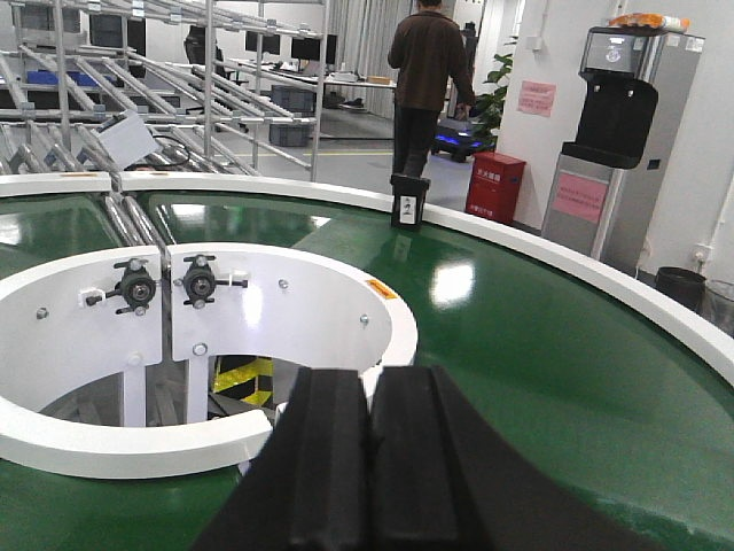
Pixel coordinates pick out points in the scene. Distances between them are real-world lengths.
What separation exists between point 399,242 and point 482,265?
203 mm

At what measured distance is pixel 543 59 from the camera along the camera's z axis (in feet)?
12.229

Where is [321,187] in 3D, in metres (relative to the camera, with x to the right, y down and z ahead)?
(-0.128, -0.200, 1.590)

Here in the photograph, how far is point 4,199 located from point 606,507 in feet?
4.394

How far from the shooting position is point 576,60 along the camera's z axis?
3.526 m

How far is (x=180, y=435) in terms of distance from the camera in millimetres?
582

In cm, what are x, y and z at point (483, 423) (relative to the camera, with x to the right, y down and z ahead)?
(2.0, 2.8, 9.8)

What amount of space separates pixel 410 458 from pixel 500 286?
109.2cm

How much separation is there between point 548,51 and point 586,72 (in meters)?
0.836

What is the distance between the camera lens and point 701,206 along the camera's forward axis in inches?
117.85

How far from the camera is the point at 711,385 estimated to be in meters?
0.876

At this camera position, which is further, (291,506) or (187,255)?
(187,255)

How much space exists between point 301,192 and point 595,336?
0.891 m

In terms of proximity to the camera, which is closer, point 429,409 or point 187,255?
point 429,409

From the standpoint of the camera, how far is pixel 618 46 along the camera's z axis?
9.141 ft

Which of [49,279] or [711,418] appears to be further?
[49,279]

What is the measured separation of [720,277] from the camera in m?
2.953

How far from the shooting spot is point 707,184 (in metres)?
2.954

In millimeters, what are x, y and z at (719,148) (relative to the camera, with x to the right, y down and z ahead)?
(1782, -558, 2881)

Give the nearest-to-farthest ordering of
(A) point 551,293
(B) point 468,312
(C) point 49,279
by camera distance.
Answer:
(C) point 49,279 < (B) point 468,312 < (A) point 551,293

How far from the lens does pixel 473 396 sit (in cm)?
77.3

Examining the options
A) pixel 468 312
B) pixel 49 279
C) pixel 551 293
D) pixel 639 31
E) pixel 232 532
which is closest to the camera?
pixel 232 532

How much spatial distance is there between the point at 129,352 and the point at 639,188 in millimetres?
2764
